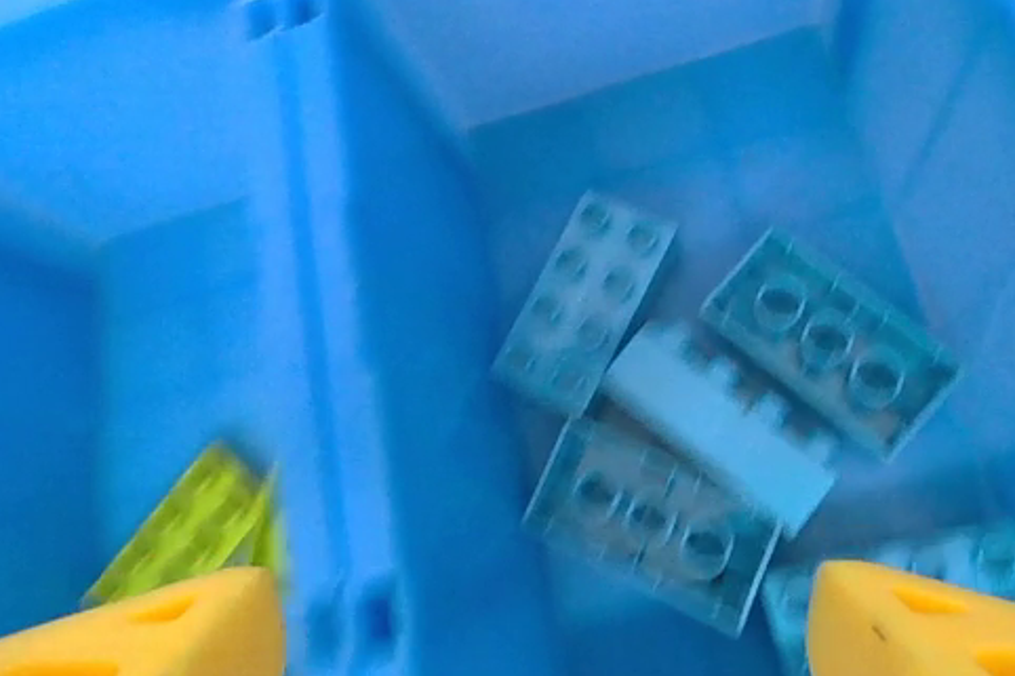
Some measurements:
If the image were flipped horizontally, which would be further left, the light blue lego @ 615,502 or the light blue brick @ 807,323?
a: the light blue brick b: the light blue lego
a
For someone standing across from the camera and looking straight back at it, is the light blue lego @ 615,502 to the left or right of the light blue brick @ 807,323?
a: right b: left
a
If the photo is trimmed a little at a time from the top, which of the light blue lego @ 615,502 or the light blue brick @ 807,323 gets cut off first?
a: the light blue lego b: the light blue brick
b
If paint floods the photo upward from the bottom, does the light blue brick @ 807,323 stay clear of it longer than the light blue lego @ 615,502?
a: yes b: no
a
